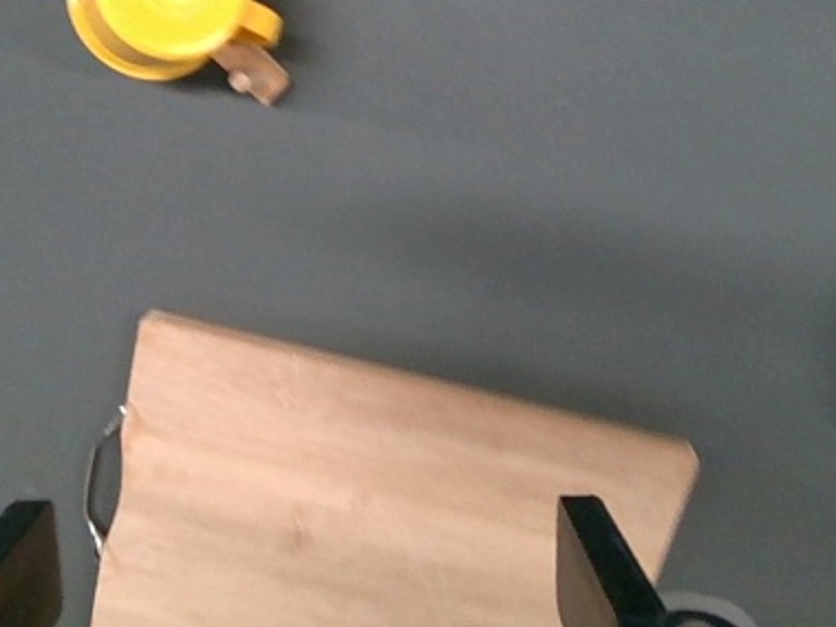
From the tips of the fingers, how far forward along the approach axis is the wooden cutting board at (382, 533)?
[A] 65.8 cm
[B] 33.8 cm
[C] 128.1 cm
[B] 33.8 cm

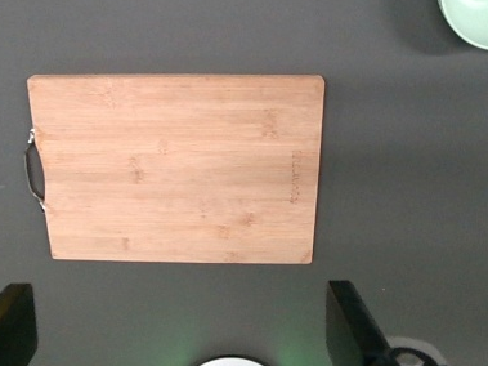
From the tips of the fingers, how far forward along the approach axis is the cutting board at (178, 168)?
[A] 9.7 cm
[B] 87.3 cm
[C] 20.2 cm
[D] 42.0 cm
[D] 42.0 cm

